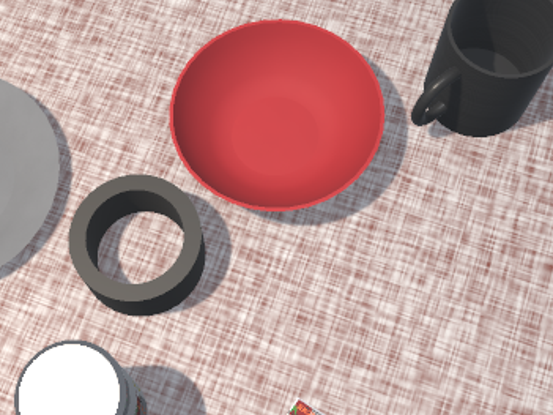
Estimate how far from the lens the mug at 493,41 is.
(1) 46.3 cm
(2) 72.4 cm
(2)
distance camera the can at 81,404
(1) 74.3 cm
(2) 51.9 cm
(2)
What is the Euclidean distance between the can at 81,404 and the mug at 493,41?
(1) 96.6 cm
(2) 45.3 cm
(2)
How far off is point 333,54 from whoever took this picture?
(1) 69.9 cm
(2) 32.2 cm
(3) 102.9 cm
(4) 47.5 cm
(1)
